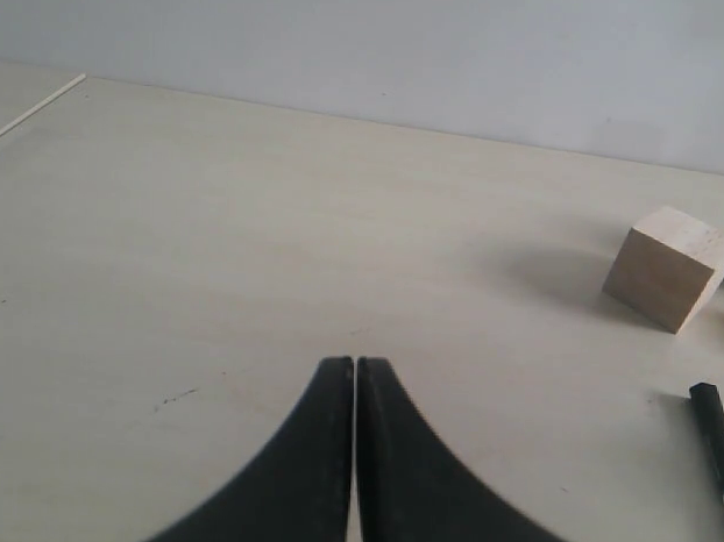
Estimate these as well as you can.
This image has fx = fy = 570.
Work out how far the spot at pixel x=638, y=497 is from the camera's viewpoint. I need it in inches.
11.9
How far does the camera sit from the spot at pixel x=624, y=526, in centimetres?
28.9
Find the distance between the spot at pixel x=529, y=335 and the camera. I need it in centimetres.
39.6
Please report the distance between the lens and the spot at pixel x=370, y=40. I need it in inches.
24.1
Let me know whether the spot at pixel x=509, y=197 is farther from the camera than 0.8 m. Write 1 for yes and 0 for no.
0
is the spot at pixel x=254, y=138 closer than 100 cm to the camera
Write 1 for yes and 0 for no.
1
